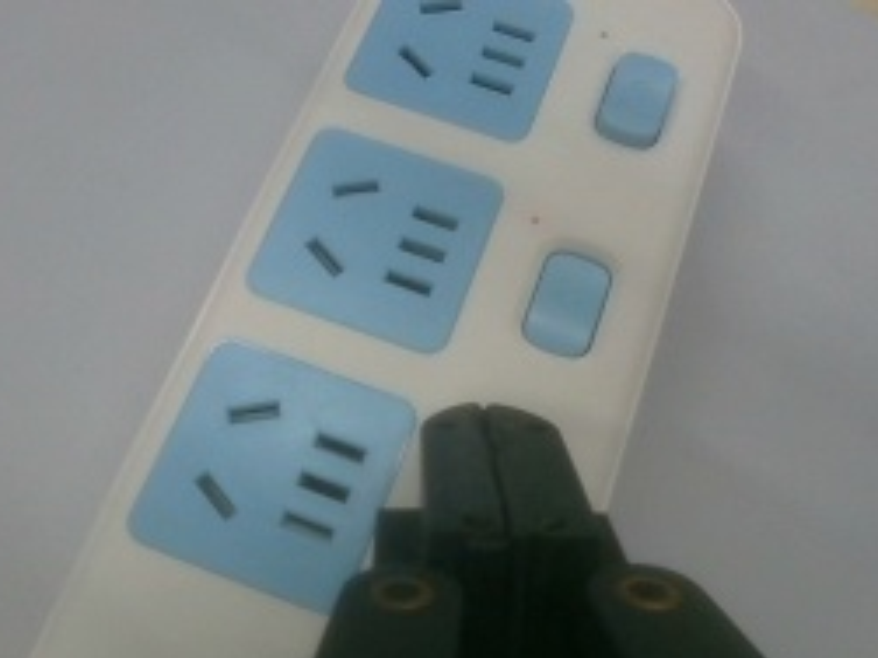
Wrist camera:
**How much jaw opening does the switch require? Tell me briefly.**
The switch has a width of 0.4 inches.

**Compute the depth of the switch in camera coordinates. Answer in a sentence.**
As far as I can tell, the switch is 4.9 inches from the camera.

